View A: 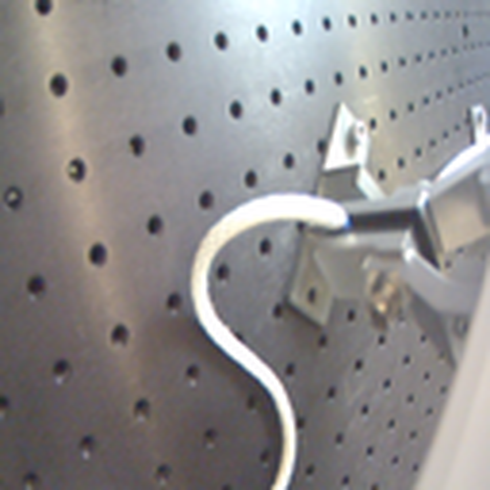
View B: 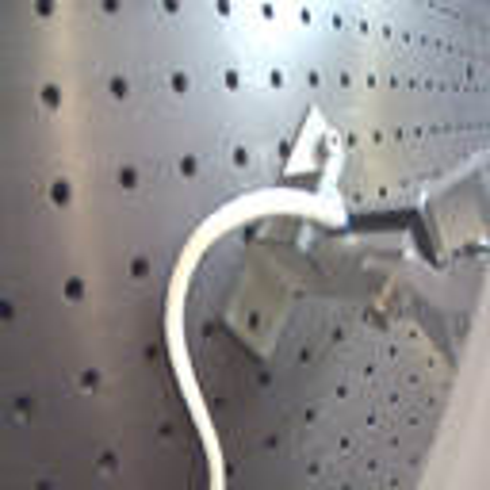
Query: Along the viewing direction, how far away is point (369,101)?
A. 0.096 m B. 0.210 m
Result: B
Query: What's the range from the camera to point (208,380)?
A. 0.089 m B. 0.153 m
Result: B
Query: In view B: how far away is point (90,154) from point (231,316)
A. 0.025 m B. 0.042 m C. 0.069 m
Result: C
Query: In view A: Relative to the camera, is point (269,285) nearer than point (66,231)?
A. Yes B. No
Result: B
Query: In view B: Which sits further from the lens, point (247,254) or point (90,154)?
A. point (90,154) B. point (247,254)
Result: B
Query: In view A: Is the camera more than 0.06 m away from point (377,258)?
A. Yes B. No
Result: A
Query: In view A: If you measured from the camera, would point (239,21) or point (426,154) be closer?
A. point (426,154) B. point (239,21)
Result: B
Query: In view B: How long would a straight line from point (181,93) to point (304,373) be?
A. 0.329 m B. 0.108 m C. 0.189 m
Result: B
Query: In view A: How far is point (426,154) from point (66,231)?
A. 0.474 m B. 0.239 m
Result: B
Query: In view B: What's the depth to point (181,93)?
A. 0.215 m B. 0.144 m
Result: B
